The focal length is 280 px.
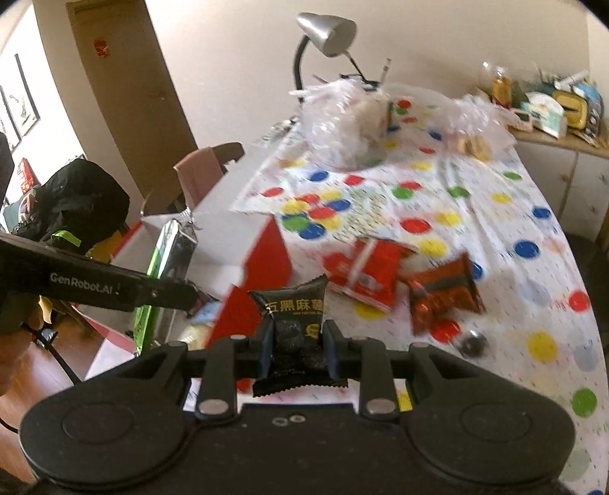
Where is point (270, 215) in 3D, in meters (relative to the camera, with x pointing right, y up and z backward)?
(-0.038, 0.057, -0.369)

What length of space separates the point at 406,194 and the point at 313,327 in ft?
1.469

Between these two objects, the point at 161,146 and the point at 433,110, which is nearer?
the point at 433,110

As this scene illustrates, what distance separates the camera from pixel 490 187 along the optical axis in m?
0.475

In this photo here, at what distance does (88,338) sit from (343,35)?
6.840 feet

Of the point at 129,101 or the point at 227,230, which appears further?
the point at 129,101

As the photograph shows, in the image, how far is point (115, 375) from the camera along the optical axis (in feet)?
0.202

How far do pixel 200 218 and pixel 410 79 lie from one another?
3.009ft

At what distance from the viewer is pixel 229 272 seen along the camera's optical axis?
46.4 cm

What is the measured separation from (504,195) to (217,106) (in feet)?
3.792

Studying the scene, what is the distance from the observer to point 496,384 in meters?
0.056

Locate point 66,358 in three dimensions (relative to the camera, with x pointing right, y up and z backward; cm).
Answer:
(-158.1, -67.5, -134.8)

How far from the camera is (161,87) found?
2.084 metres

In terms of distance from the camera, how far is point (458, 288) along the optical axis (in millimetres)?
285

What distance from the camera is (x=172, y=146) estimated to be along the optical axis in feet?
7.785

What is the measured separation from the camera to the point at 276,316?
0.141 meters

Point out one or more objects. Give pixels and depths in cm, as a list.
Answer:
- small black pillow packet (295,316): 14.3 cm
- table (495,213): 42.1 cm
- red packet (365,267): 37.4 cm
- crinkled orange-brown packet (443,293): 29.0 cm

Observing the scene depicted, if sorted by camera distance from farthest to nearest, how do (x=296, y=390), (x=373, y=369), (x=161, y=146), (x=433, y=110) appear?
(x=161, y=146), (x=433, y=110), (x=296, y=390), (x=373, y=369)
